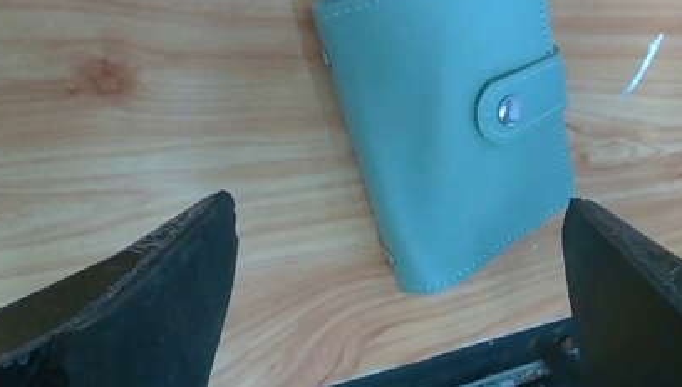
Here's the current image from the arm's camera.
> Need the closer of the point at (419, 91) and the point at (630, 47) to the camera.
The point at (419, 91), I think.
> How far does the camera sit from the point at (289, 263)?
Around 24.1 cm.
> In this photo, does the point at (533, 325) lie less than 80 cm from the point the shot was taken from?
yes
> How far off is the point at (382, 87) from whoever took this picture?
Roughly 21.4 cm from the viewpoint.
> How far does the point at (530, 185) lie from the point of view of this shot?
Roughly 25.3 cm.
